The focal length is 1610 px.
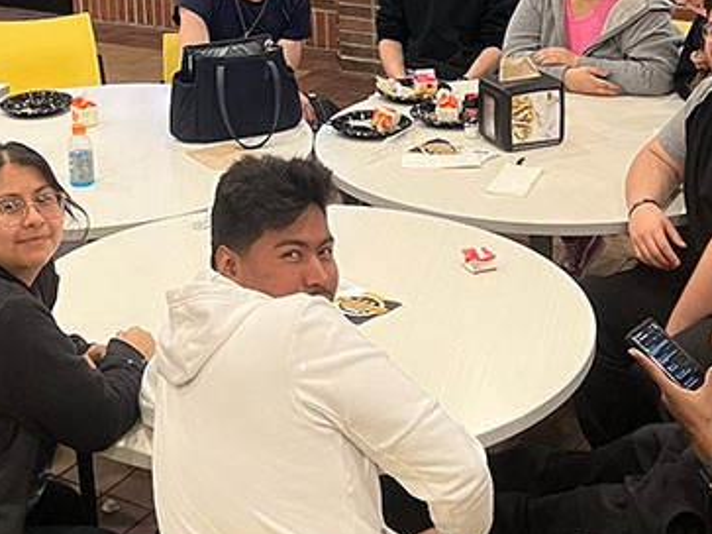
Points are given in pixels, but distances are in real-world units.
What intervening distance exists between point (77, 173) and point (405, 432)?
2.11m

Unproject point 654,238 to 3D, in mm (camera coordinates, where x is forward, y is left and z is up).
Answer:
(3912, -708, 68)

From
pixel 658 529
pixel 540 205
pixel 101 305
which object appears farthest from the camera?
pixel 540 205

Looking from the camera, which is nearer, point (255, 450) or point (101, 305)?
point (255, 450)

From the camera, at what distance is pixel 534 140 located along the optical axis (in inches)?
178

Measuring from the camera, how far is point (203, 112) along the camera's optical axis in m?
4.58

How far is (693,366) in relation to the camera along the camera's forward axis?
9.79ft

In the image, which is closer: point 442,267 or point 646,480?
point 646,480

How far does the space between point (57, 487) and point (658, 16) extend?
2.59m

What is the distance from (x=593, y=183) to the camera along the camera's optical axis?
4.23 m

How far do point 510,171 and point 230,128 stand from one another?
83 cm

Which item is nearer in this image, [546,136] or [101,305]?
[101,305]

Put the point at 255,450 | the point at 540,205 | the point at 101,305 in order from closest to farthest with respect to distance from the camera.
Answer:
the point at 255,450 < the point at 101,305 < the point at 540,205

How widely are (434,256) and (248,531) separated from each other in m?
1.46

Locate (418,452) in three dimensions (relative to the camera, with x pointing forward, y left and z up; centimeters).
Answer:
(243, -9, -28)

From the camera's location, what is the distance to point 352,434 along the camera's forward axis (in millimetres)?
2388

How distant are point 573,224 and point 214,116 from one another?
3.87 feet

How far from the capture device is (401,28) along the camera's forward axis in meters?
5.84

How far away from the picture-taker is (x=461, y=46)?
578cm

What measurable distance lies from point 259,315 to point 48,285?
3.72 ft

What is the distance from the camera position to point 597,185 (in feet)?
13.8

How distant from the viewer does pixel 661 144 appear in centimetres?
412

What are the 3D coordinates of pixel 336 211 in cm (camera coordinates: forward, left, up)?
(403, 5, 14)
